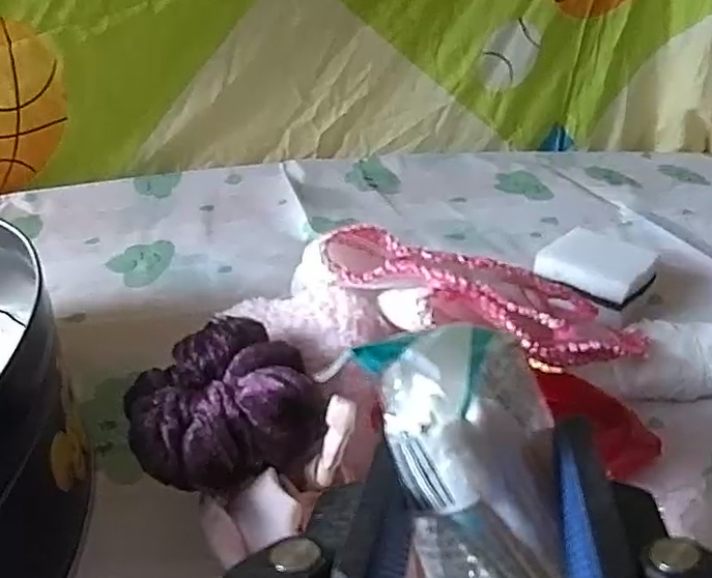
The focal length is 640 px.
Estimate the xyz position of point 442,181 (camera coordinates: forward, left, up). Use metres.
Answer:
(0.508, -0.069, 0.087)

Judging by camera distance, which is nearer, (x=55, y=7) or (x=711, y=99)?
(x=55, y=7)

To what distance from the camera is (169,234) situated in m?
0.407

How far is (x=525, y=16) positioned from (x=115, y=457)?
497 millimetres

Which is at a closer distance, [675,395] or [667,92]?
[675,395]

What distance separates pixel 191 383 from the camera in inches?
7.20

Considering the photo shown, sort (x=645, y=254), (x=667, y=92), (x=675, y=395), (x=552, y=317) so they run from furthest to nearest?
1. (x=667, y=92)
2. (x=645, y=254)
3. (x=675, y=395)
4. (x=552, y=317)

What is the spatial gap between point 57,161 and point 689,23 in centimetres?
61.1

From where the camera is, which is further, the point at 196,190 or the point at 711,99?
the point at 711,99

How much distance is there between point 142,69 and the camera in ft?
1.498

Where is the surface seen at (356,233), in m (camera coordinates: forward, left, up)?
(0.214, 0.000, 0.019)

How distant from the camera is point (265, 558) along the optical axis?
0.081m

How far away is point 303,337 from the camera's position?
0.208 m

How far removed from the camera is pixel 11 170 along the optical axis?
1.516 ft

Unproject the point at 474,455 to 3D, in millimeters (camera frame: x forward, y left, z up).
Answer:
(97, -18, -27)

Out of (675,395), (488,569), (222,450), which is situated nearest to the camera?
(488,569)

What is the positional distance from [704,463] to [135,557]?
0.203 metres

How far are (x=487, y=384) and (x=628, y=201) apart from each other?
0.426m

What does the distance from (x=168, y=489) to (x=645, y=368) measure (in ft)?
0.614

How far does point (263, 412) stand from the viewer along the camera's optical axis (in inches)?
6.53

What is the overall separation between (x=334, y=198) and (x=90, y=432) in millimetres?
276

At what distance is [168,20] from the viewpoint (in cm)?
44.0

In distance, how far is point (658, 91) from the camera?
59.0 centimetres
